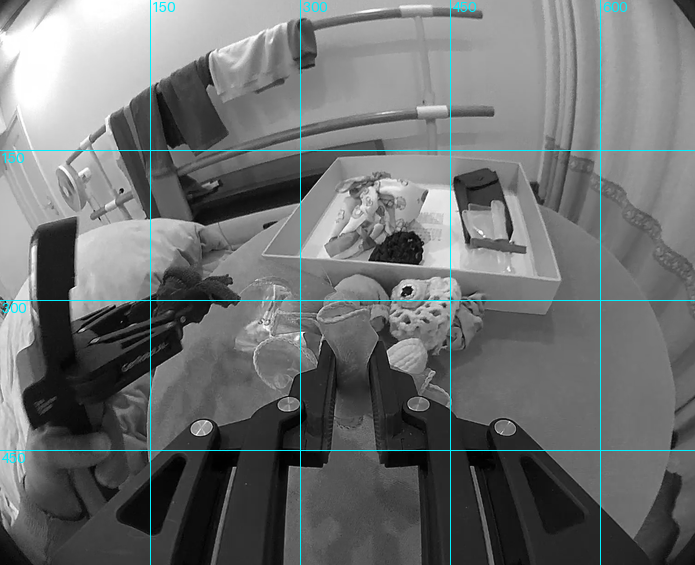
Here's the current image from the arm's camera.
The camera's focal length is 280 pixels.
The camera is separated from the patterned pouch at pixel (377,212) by 315 mm.
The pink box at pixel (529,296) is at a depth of 208 mm.
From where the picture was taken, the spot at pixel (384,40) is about 981 mm away.
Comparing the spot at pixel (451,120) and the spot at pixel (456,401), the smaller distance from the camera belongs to the spot at pixel (456,401).
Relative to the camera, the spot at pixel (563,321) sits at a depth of 208 mm.
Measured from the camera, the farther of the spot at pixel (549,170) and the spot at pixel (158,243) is the spot at pixel (549,170).
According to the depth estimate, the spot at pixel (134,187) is 1153 mm from the camera.
